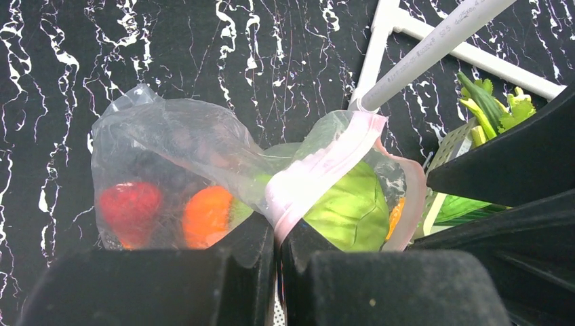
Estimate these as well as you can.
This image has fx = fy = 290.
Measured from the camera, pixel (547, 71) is fifty-four centimetres away.
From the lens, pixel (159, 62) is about forty-one centimetres away.
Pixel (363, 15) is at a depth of forty-nine centimetres.
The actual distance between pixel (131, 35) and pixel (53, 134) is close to seventeen centimetres.
